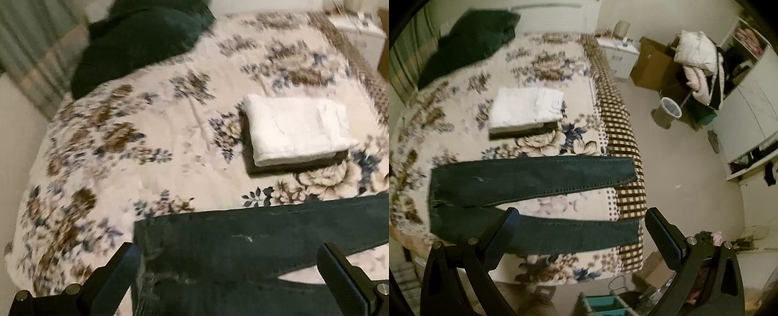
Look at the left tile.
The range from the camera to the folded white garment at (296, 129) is 48.8 cm.
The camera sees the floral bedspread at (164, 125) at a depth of 74.5 cm.
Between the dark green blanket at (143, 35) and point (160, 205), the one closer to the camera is point (160, 205).
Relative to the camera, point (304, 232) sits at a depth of 42.5 cm.
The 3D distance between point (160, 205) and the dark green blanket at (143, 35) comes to 89.6 cm.
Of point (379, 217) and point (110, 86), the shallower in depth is point (379, 217).
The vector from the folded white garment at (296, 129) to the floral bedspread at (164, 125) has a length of 44.4 cm.
